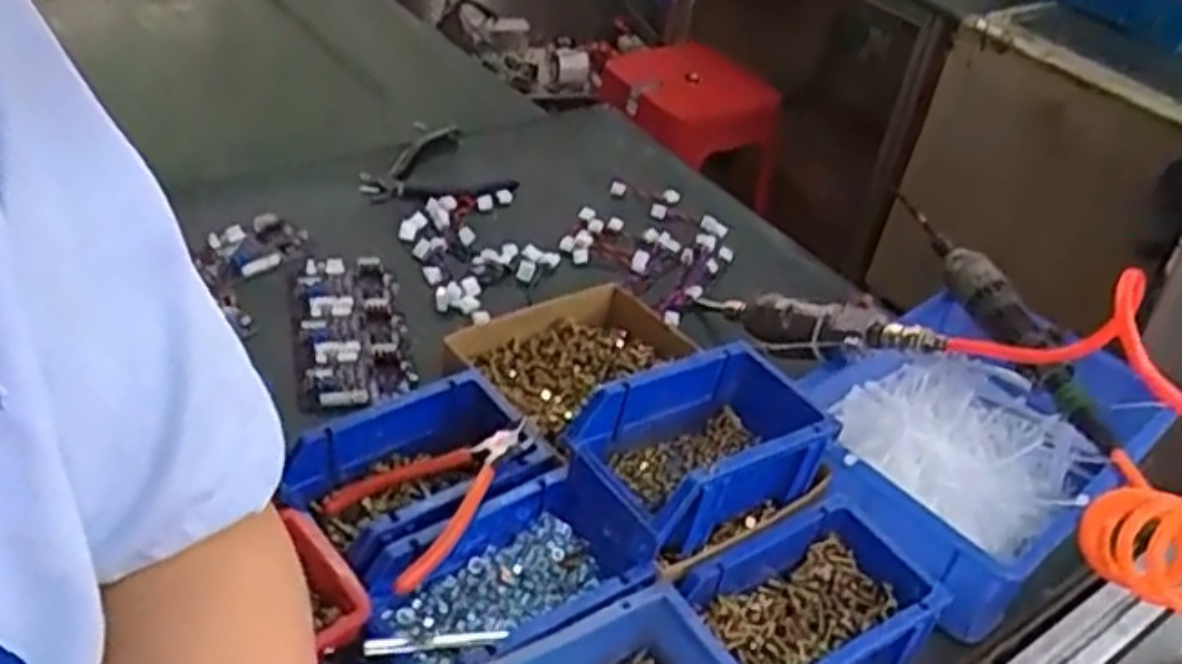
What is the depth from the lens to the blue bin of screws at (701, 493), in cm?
68.2
